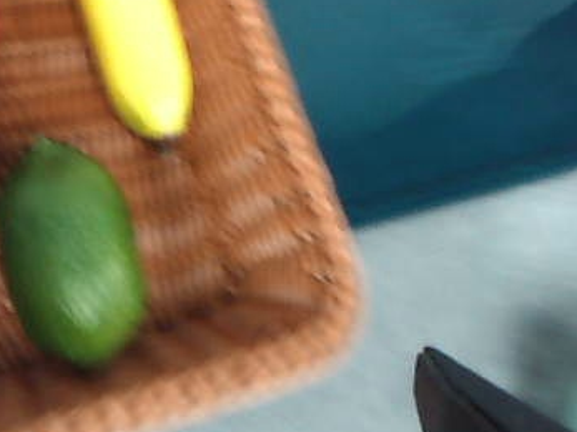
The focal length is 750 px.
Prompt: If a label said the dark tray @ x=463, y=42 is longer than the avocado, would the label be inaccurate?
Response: No.

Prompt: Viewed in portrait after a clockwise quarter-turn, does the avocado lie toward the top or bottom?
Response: Top.

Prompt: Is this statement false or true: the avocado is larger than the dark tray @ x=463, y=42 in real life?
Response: False.

